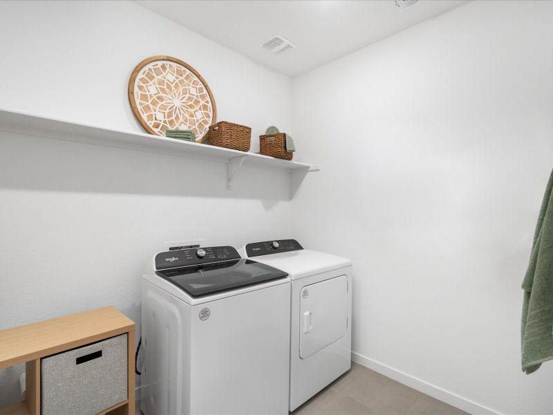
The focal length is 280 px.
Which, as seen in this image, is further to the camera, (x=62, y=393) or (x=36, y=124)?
(x=36, y=124)

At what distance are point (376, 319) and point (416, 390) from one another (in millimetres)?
508

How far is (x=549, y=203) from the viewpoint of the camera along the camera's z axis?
1126mm

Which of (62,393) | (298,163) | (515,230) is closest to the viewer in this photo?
(62,393)

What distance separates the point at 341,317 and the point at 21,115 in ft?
7.22

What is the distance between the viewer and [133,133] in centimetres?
153

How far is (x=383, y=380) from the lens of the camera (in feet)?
6.79

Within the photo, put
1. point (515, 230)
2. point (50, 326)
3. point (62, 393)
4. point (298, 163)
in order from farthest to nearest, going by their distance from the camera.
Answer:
point (298, 163)
point (515, 230)
point (50, 326)
point (62, 393)

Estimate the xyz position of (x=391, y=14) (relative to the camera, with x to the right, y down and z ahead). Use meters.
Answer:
(0.79, -1.31, 1.88)

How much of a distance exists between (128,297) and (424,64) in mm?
2546

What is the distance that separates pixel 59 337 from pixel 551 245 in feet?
6.89

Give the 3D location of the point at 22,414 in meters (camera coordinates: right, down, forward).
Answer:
(-1.07, 0.88, 1.17)

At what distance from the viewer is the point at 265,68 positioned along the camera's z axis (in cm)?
259

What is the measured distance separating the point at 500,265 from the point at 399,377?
42.9 inches

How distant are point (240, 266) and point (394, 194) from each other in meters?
1.26

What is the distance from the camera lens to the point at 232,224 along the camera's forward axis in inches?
91.3

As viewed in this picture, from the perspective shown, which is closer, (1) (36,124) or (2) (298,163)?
(1) (36,124)

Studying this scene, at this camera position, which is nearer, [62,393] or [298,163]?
[62,393]

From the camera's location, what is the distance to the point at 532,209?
1532mm

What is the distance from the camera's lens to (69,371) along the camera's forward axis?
114cm

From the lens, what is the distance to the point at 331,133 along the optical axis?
248 cm

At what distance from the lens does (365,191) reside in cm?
225

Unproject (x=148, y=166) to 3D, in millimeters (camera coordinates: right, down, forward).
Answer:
(-864, -277, 1857)
